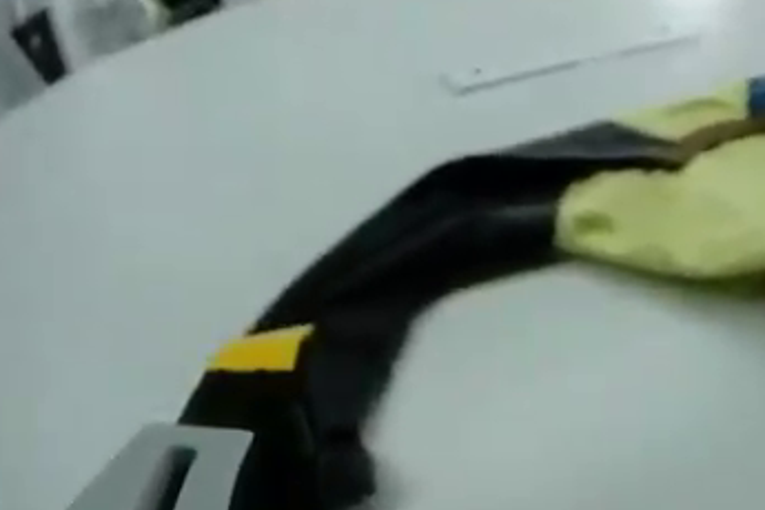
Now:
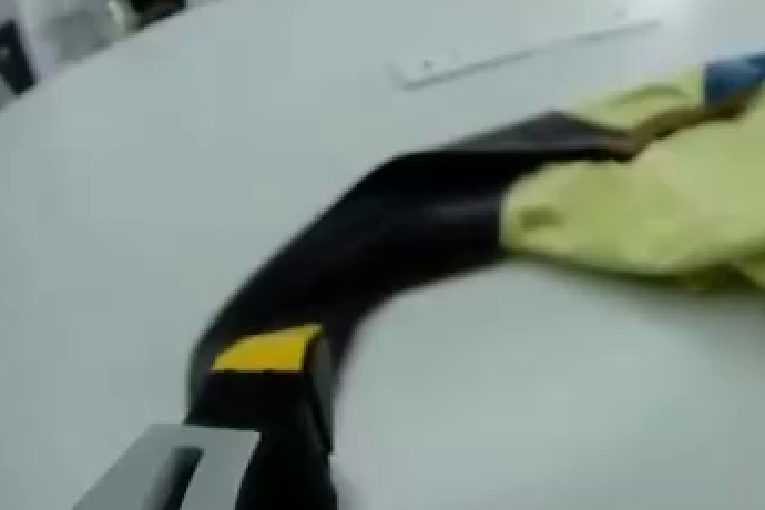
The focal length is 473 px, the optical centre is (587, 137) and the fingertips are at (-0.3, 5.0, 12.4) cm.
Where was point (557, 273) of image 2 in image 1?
[607, 276]
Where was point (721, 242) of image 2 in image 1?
out of view
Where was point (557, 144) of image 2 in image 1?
[608, 153]
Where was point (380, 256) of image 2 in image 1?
[436, 255]
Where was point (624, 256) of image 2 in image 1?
[673, 260]
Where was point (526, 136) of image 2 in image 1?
[580, 144]
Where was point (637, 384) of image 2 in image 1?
[682, 383]
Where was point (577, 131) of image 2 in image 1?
[628, 141]
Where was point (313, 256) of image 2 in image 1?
[368, 254]
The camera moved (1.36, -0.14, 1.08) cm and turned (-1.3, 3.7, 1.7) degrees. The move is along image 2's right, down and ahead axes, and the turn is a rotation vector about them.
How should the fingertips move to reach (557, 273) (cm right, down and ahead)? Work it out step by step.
Match in image 1: (607, 276)
Lens distortion: too large to triangulate
Depth ≈ 24.6 cm
Right of the camera ≈ -1.6 cm
Down from the camera ≈ 7.3 cm
From the fingertips = (right, down, depth) - fingertips = (-1.6, 7.3, 24.6) - (-0.3, 5.0, 12.4) = (-1.3, 2.3, 12.2) cm
Would the fingertips close on that exact spot? no
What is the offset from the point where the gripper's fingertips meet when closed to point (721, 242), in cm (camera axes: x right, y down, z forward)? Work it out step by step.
Match in image 1: out of view, so can't triangulate
Depth ≈ 21.6 cm
Right of the camera ≈ 6.4 cm
Down from the camera ≈ 5.0 cm
From the fingertips = (right, down, depth) - fingertips = (6.4, 5.0, 21.6) - (-0.3, 5.0, 12.4) = (6.7, 0.0, 9.2) cm
Would the fingertips close on that exact spot? no
